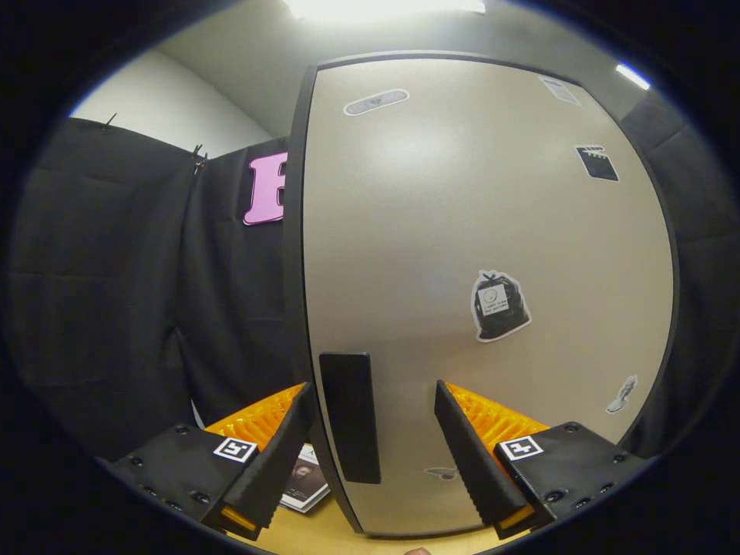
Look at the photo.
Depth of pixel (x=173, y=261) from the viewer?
71.2 cm
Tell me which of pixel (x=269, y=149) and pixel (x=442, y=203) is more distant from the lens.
pixel (x=269, y=149)
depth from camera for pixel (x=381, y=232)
16.7 cm
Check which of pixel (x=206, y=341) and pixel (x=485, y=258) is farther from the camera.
pixel (x=206, y=341)
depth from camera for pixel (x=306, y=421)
12.2 cm
